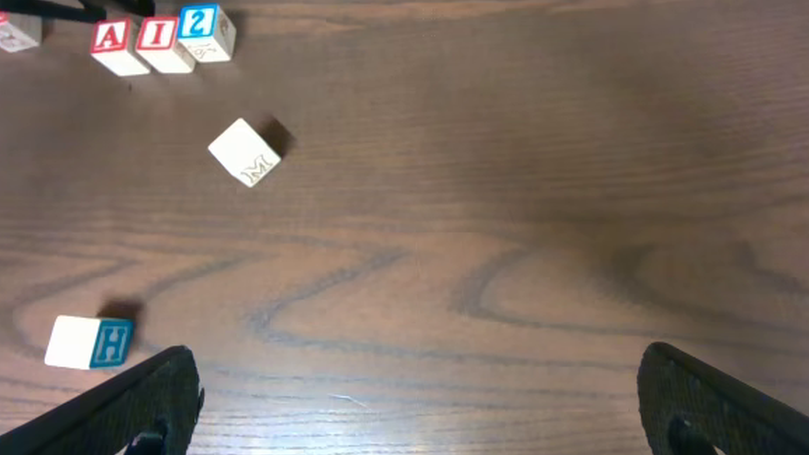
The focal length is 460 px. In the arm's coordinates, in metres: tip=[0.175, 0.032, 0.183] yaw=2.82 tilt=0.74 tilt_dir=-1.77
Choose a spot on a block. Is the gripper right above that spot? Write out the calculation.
Block: pixel (90, 340)
Spot straight below the gripper: (449, 364)
Error right in the image ≈ -0.222 m
Error up in the image ≈ 0.012 m
Image right, in the arm's axes = (cos(yaw), sin(yaw)) = (cos(2.82), sin(2.82)) = (-0.949, 0.316)
Image up, in the arm's axes = (-sin(yaw), cos(yaw)) = (-0.316, -0.949)
Move = error right × image right + error up × image up = -0.222 × (-0.949, 0.316) + 0.012 × (-0.316, -0.949) = (0.207, -0.082) m
Target = tip + move = (0.175, 0.032) + (0.207, -0.082) = (0.382, -0.050) m
Distance to move = √(0.207² + (-0.082)²) = 0.223 m
Lined up (within 0.02 m)? 0.223 ≥ 0.02, so no
